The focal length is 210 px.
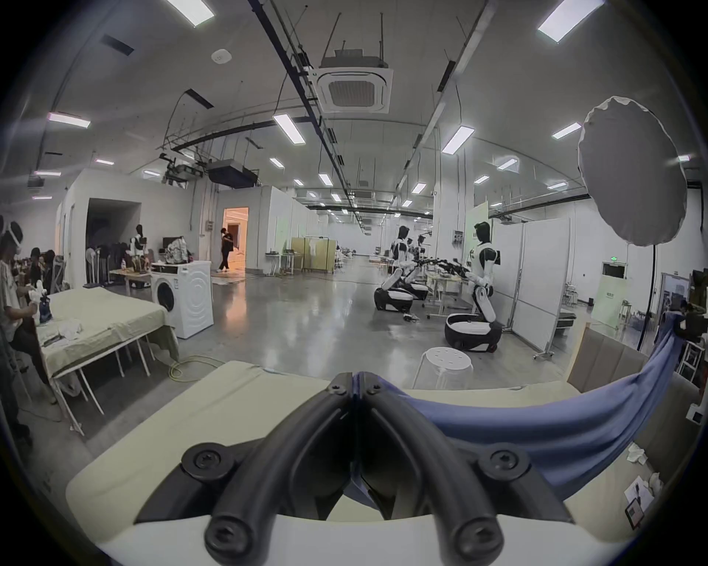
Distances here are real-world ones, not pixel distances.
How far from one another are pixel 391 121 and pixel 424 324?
18.978 feet

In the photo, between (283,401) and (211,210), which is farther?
(211,210)

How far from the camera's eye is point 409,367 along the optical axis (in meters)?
1.914

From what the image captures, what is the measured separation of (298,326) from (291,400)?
6.894ft

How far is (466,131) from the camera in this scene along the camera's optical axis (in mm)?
2726

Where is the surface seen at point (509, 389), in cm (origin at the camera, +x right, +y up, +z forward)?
(82.1, -56.0, 81.5)

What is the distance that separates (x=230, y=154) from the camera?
5.851 metres

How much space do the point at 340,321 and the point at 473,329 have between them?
1869 millimetres

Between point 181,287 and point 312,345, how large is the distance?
5.287 feet

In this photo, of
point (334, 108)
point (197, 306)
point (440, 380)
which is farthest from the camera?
point (334, 108)

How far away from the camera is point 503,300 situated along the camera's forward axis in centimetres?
306.2

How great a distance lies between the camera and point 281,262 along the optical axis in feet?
23.785

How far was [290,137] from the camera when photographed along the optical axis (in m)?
3.584

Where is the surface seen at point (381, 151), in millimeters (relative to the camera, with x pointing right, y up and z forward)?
(1012, 4869, 6704)

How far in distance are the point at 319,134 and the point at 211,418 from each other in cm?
502.7

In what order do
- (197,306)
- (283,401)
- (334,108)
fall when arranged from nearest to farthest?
(283,401) → (197,306) → (334,108)

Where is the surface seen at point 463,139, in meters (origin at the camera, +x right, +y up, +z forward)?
(2.085, 2.762, 3.035)

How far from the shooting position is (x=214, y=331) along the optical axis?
7.307ft

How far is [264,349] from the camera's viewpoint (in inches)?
79.72

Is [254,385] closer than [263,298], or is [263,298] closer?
[254,385]

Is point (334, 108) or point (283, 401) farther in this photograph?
point (334, 108)

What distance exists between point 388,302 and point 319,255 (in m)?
4.525

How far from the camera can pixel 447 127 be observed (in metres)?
4.720
